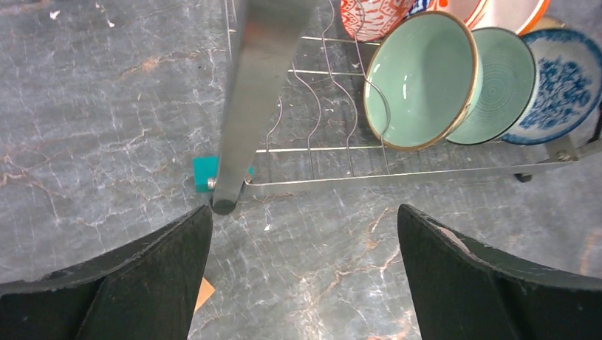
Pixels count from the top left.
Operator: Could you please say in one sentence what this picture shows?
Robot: A wire dish rack holding several colourful bowls stands on a grey, veined surface, with dark gripper fingers at the bottom of the view.
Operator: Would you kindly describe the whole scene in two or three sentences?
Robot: A metal wire rack with pale green, blue-patterned and orange-red dishes sits towards the top right of a grey marbled surface. A blurry grey bar crosses the upper part of the view, with a small teal item beside its lower end. Two dark gripper fingers reach in from the bottom, and a small orange-brown piece lies near the left one.
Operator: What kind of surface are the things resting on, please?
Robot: A grey marble-patterned surface
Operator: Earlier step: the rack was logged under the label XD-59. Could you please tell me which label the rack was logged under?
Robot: XD-59
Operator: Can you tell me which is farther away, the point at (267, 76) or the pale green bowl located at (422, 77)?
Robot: the pale green bowl located at (422, 77)
